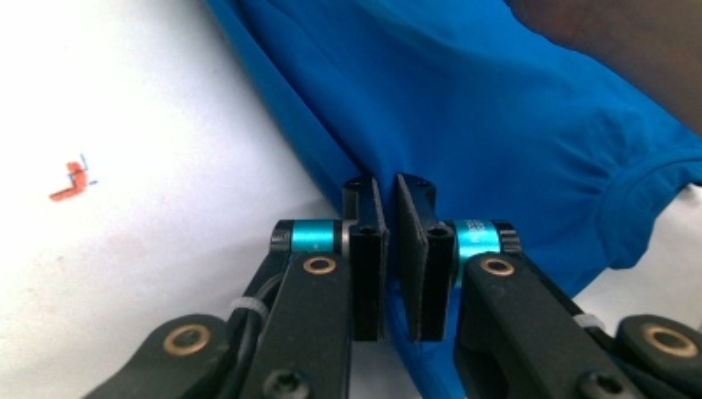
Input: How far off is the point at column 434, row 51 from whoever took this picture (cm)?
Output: 16.4
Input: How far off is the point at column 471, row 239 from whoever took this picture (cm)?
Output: 8.5
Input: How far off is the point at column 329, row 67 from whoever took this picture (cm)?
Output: 12.8
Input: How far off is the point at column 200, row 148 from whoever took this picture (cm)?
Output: 11.4
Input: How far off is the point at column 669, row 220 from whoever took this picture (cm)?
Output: 20.1
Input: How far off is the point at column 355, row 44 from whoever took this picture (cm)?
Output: 14.4
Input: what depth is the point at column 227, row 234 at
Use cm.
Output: 10.5
